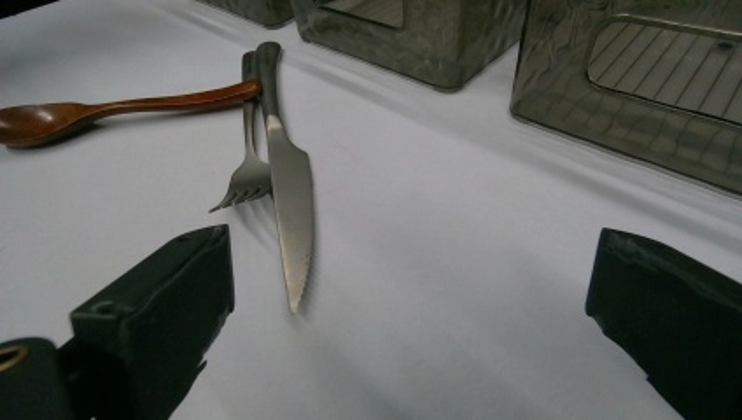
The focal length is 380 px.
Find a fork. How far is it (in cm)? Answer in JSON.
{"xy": [249, 188], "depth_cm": 19.3}
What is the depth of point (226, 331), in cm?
14.6
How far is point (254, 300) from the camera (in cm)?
15.4
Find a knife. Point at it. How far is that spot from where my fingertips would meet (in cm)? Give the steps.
Where the fingertips would meet: at (400, 232), depth ≈ 11.2 cm
Knife: at (293, 188), depth ≈ 18.9 cm
Forward = object depth - fingertip depth = 18.9 - 11.2 = 7.7 cm
Right of the fingertips ≈ -4.7 cm
Down from the fingertips ≈ -1.7 cm
Distance = sqrt(forward^2 + right^2 + down^2) = sqrt(7.7^2 + (-4.7)^2 + (-1.7)^2) = 9.2 cm
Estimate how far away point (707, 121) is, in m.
0.15
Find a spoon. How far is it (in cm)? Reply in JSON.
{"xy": [34, 125], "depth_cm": 23.5}
